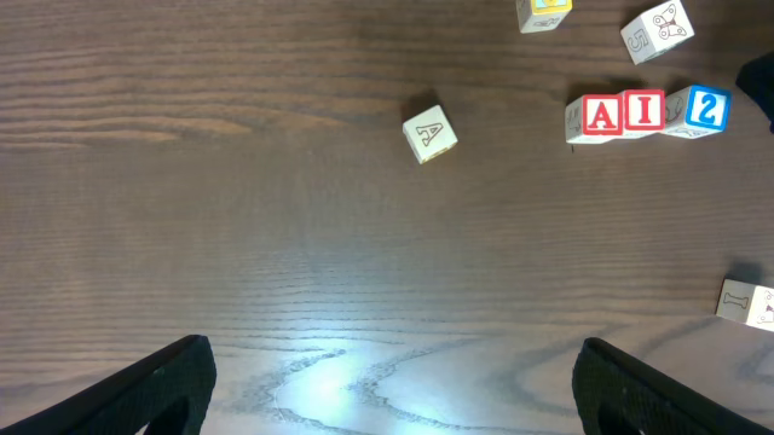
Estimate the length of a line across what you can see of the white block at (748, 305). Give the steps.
Actual size ~ 2.8 cm
Opposite edges: (744, 323), (753, 285)
Size in the image = sqrt((753 - 744)**2 + (323 - 285)**2) = 39 px
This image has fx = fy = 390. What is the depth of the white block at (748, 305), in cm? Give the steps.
Depth = focal length * actual size / size in the image = 390 * 2.8 / 39 = 28.0 cm
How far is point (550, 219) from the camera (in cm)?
31.3
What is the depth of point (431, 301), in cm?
31.5
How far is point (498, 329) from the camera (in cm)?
31.4
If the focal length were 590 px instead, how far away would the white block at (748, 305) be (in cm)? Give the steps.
Depth = focal length * actual size / size in the image = 590 * 2.8 / 39 = 42.4 cm
